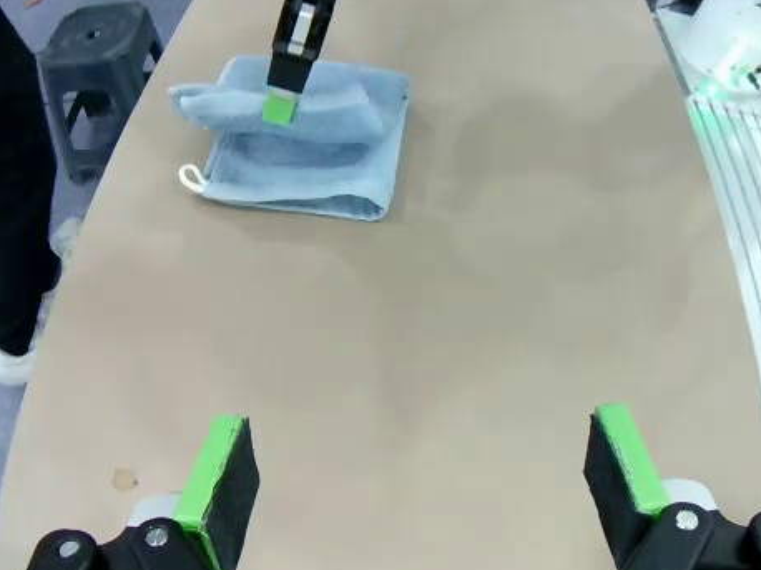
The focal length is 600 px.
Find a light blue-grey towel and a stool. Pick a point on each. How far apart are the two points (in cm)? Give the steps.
Light blue-grey towel: at (328, 165), depth: about 53.1 cm
Stool: at (98, 49), depth: about 128.3 cm
Gap across the image: about 83.7 cm
Depth gap = 128.3 - 53.1 = 75.2 cm
Straight-line distance = sqrt(gap across the image^2 + depth gap^2) = sqrt(83.7^2 + 75.2^2) = 112.5 cm
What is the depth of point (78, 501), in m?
0.35
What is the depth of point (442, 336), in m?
0.45
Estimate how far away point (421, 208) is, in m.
0.52
